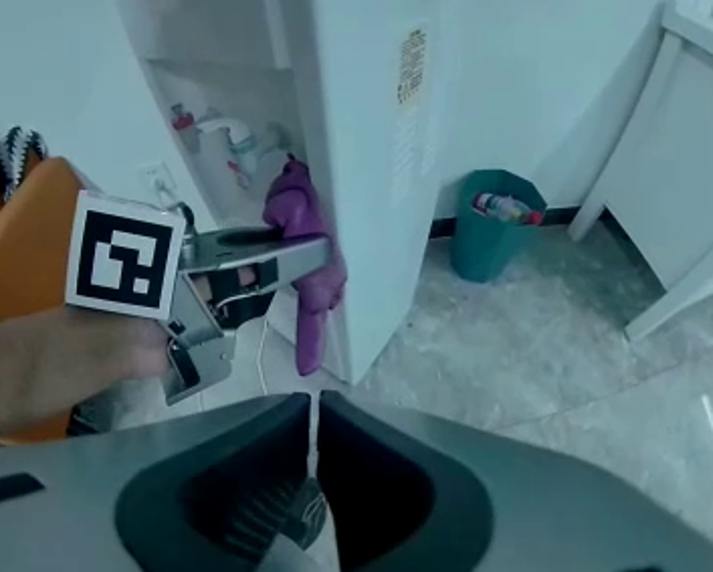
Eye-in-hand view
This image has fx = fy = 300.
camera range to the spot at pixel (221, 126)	22.5 centimeters
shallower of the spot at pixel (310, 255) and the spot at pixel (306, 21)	the spot at pixel (306, 21)
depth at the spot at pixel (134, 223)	13.2 centimeters
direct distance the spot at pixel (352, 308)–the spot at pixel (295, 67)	31.3 centimeters
